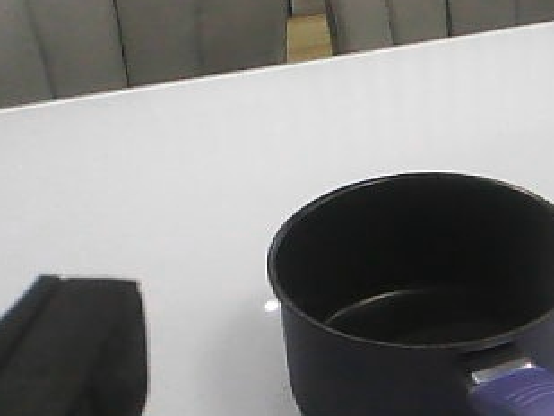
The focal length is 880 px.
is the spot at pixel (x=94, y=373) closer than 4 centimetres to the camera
No
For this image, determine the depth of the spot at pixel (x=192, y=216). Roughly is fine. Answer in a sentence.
From the viewpoint of this photo, the spot at pixel (x=192, y=216) is 70 centimetres away.
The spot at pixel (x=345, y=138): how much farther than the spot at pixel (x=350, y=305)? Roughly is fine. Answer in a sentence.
Along the viewing axis, the spot at pixel (x=345, y=138) lies beyond the spot at pixel (x=350, y=305) by 24 centimetres.
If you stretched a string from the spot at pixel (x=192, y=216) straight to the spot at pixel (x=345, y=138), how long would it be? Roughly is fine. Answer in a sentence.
A string stretched from the spot at pixel (x=192, y=216) to the spot at pixel (x=345, y=138) would measure 17 centimetres.
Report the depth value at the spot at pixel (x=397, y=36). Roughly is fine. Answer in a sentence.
The spot at pixel (x=397, y=36) lies at roughly 141 centimetres from the camera.
